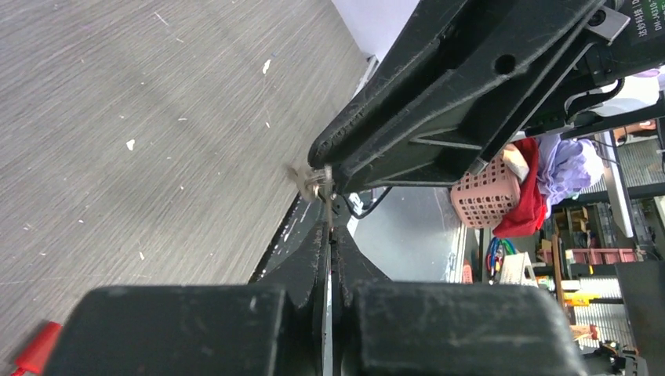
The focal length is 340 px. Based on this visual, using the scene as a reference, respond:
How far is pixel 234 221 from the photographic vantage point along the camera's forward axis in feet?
1.299

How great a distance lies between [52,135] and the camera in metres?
0.274

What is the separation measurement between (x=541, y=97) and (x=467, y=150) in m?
0.039

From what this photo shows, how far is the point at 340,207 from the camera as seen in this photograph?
0.552m

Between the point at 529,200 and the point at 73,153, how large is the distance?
2.860 feet

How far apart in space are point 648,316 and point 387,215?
10.394ft

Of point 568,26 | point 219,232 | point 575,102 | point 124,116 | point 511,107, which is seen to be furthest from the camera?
point 219,232

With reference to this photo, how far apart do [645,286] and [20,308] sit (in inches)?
147.45

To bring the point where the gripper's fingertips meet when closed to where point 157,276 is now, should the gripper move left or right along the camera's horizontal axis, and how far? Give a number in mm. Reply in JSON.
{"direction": "left", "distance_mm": 163}

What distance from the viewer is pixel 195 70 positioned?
39.2 cm

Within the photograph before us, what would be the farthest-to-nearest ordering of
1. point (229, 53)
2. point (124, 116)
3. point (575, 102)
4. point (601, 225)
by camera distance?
point (601, 225)
point (229, 53)
point (124, 116)
point (575, 102)

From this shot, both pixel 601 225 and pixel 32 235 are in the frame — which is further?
pixel 601 225

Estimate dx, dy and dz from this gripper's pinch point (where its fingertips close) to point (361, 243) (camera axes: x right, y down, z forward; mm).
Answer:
(54, 74, 436)

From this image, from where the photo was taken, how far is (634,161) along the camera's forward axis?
175.7cm

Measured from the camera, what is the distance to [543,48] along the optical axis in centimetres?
12.3

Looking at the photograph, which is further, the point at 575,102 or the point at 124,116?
the point at 124,116

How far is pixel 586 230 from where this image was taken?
3.400 m

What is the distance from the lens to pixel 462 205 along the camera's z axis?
36.25 inches

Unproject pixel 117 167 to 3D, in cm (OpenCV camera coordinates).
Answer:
(-19.7, -2.1, 30.8)

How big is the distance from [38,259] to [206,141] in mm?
189

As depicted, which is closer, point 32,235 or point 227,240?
point 32,235

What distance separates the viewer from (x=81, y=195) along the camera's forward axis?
28.2 cm

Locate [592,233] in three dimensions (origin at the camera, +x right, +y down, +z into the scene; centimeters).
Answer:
(259.3, 43.6, 334.0)

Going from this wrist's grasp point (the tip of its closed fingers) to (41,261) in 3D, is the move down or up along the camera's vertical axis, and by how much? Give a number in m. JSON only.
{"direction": "down", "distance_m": 0.036}

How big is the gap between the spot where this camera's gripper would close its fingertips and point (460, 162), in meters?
0.077

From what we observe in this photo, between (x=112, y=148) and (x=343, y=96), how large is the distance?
16.37 inches

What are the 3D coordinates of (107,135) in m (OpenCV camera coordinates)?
(-0.205, -0.050, 0.307)
